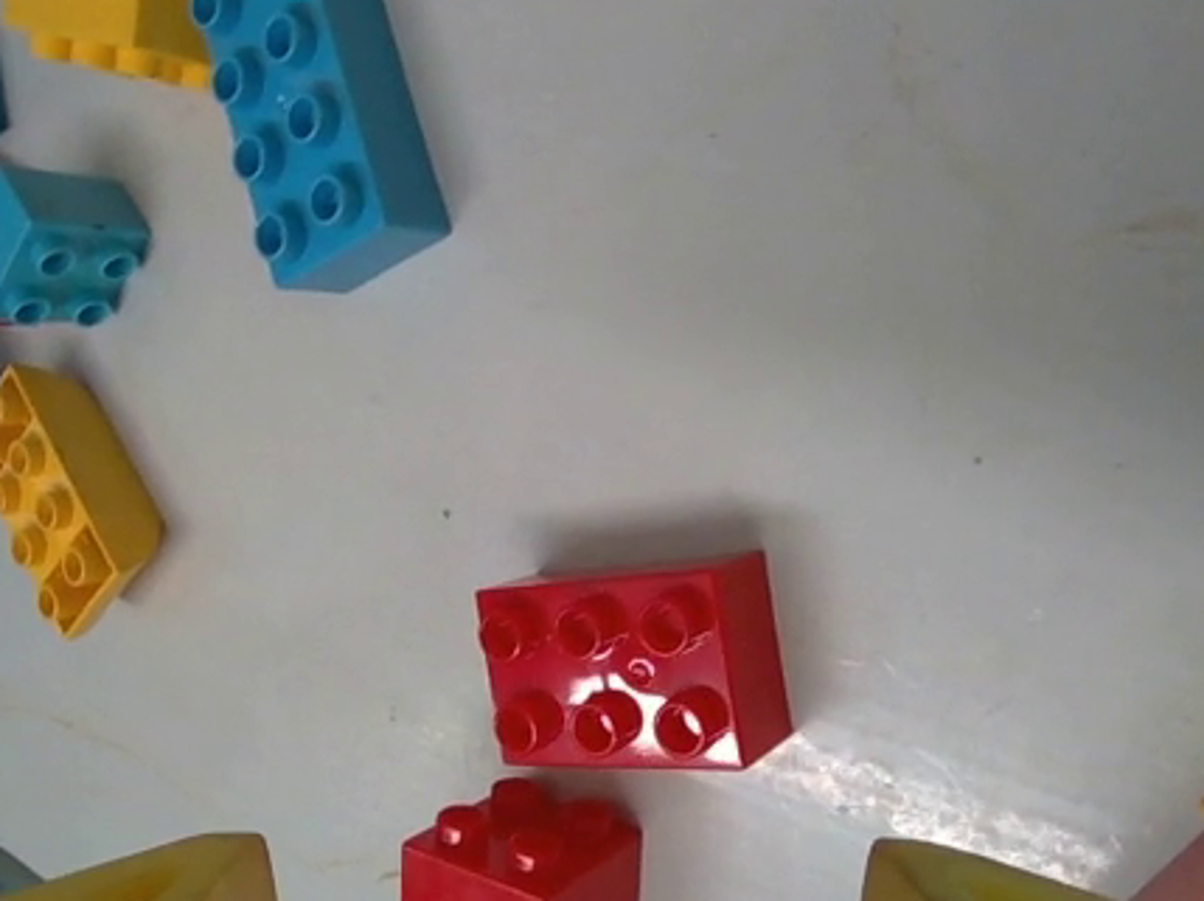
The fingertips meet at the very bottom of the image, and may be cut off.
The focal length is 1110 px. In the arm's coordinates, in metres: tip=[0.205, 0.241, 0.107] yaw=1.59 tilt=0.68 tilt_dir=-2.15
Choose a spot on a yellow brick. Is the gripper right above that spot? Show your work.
Yellow brick: at (63, 484)
Spot straight below the gripper: (906, 662)
Offset right in the picture ≈ -0.200 m
Offset up in the picture ≈ 0.018 m
Picture right, in the arm's axes = (cos(yaw), sin(yaw)) = (cos(1.59), sin(1.59)) = (-0.019, 1.000)
Picture up, in the arm's axes = (-sin(yaw), cos(yaw)) = (-1.000, -0.019)
Move = offset right × picture right + offset up × picture up = -0.200 × (-0.019, 1.000) + 0.018 × (-1.000, -0.019) = (-0.014, -0.200) m
New position = tip + move = (0.205, 0.241) + (-0.014, -0.200) = (0.191, 0.041) m
Length of the move = √((-0.014)² + (-0.200)²) = 0.200 m
Lined up (within 0.02 m)? 0.200 ≥ 0.02, so no
